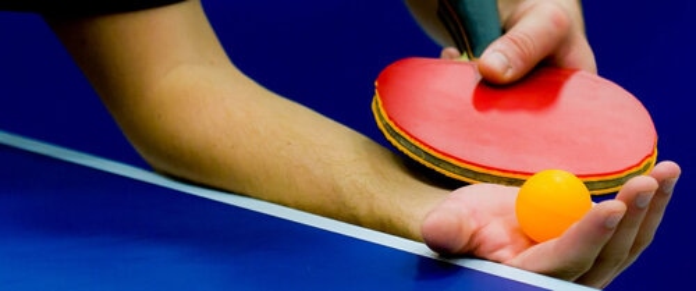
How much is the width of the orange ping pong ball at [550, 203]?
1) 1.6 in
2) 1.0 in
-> 1
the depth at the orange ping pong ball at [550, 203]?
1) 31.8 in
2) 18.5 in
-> 1
